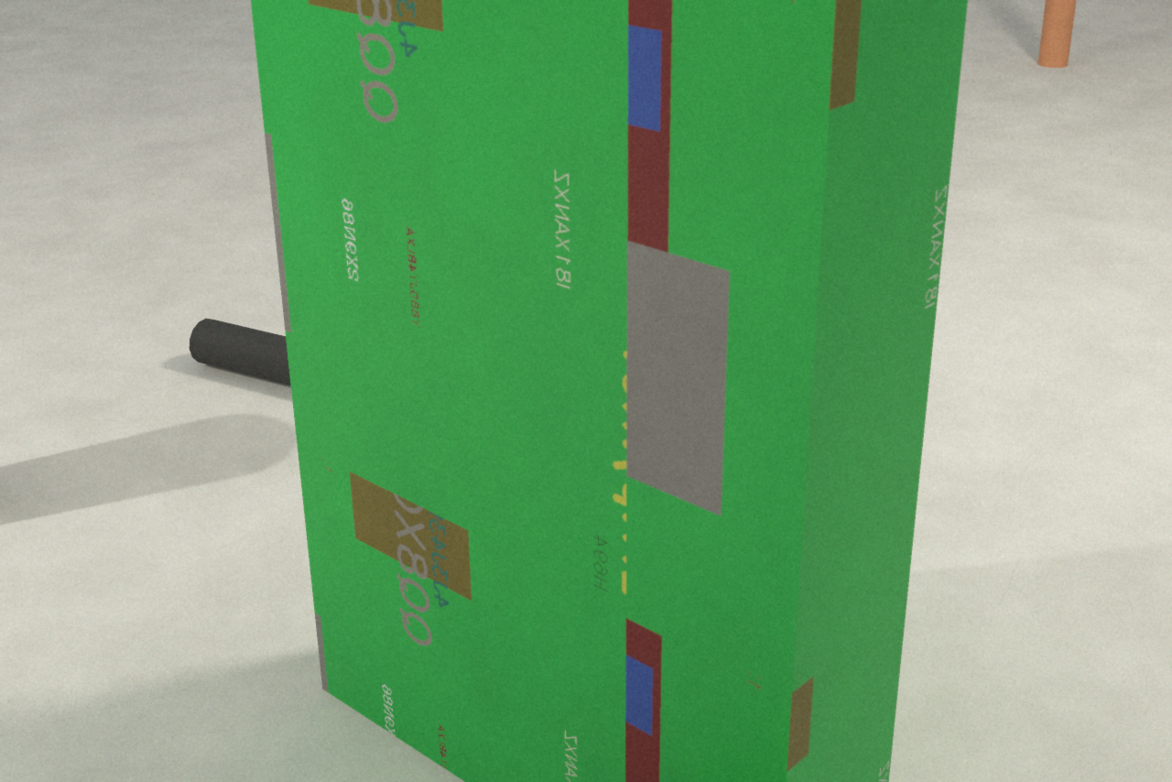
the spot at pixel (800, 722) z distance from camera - 38.9 cm
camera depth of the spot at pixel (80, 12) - 169.6 cm
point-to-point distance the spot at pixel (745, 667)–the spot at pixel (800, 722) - 2.0 cm
